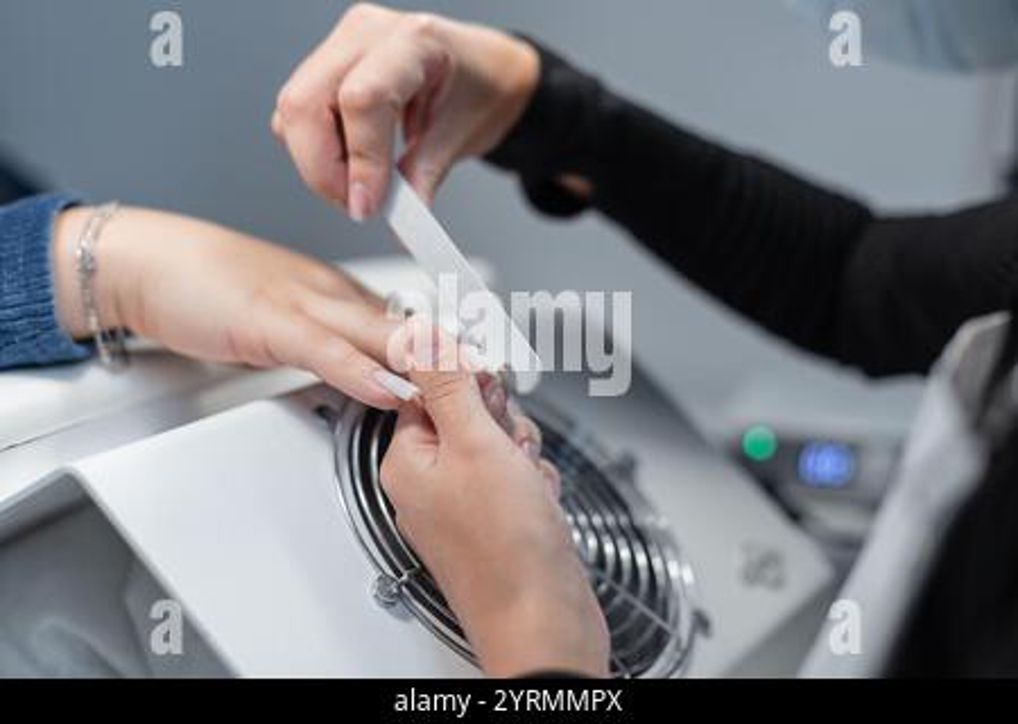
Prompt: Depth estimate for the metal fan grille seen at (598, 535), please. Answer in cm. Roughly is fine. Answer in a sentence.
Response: The metal fan grille seen at (598, 535) lies at roughly 69 centimetres from the camera.

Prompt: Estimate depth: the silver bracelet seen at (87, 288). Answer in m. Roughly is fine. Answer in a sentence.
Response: Seen from the camera, the silver bracelet seen at (87, 288) lies at a depth of 0.68 metres.

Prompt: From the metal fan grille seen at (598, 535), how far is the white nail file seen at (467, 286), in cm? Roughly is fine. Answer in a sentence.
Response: As the crow flies, the metal fan grille seen at (598, 535) to the white nail file seen at (467, 286) is 13 centimetres.

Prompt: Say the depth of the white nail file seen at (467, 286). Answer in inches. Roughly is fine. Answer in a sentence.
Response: From the lens, the white nail file seen at (467, 286) is about 25 inches away.

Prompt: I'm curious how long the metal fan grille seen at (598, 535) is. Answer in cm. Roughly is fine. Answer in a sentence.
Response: The real-world length of the metal fan grille seen at (598, 535) comes to approximately 17 centimetres.

